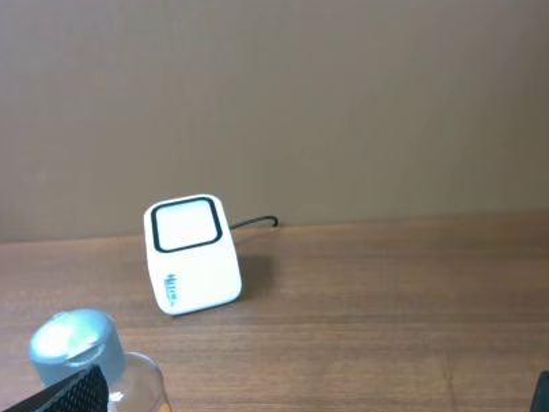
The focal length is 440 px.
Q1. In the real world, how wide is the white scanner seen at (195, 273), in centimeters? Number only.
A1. 9

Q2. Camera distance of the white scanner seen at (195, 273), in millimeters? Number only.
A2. 450

